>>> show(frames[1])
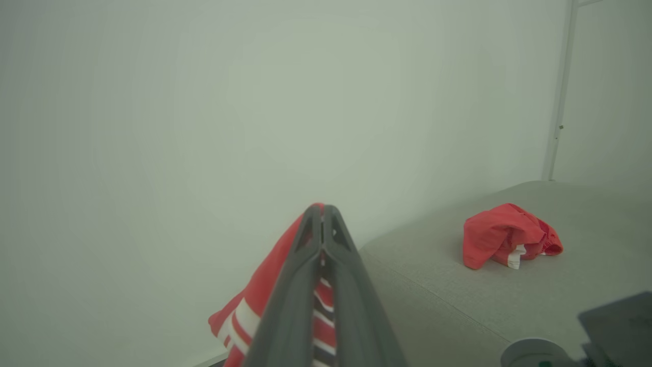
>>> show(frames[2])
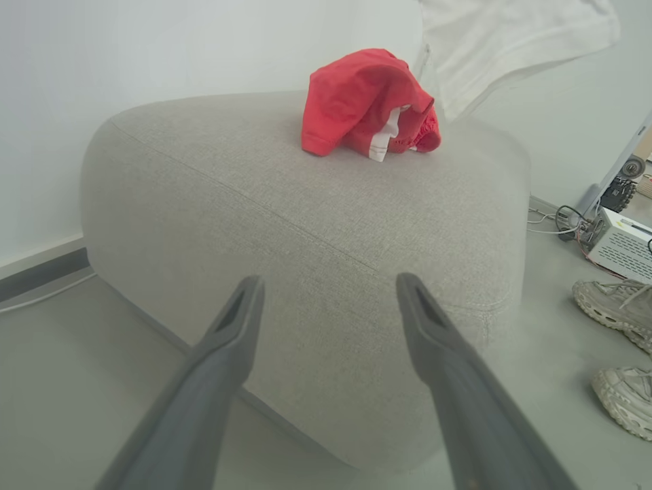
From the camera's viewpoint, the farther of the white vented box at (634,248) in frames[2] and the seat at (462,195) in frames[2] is the white vented box.
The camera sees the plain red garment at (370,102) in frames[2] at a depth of 0.362 m.
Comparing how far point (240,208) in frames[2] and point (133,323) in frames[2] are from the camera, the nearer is point (240,208) in frames[2].
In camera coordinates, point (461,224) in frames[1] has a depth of 0.699 m.
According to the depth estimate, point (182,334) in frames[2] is 0.413 m from the camera.
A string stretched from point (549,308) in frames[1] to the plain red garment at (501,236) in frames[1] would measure 0.139 m.
